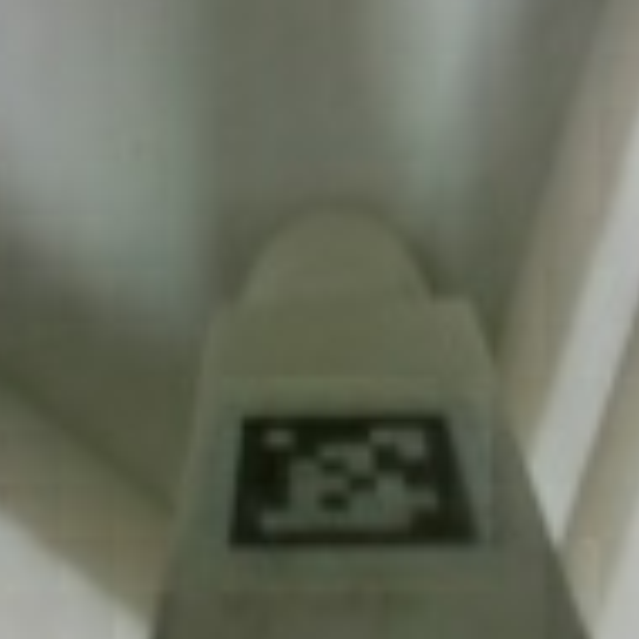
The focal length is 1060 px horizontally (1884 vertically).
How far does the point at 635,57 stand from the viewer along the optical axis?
0.431 ft

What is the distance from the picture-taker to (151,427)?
155 millimetres

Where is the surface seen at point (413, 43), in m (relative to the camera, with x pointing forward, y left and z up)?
(0.150, -0.013, 0.022)

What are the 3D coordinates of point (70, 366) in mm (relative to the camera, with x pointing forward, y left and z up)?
(154, 36, -4)

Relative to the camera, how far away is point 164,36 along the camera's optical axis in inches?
5.84

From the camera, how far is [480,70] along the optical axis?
15.0cm

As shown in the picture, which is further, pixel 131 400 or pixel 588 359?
pixel 131 400

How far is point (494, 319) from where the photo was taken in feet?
0.508

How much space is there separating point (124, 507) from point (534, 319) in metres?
0.059

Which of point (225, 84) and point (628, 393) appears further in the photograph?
point (225, 84)

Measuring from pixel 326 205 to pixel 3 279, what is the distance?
1.85 inches

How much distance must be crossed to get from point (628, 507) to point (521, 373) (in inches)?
0.71

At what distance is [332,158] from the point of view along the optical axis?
15.1 cm

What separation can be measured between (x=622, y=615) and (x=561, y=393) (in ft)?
0.059

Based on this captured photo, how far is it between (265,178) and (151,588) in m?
0.037

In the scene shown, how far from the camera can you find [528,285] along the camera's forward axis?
5.92 inches

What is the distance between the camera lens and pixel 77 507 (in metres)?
0.142

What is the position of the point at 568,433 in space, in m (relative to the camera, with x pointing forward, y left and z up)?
(0.130, -0.030, -0.008)

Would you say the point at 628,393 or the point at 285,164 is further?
the point at 285,164

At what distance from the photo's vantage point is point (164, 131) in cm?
15.0
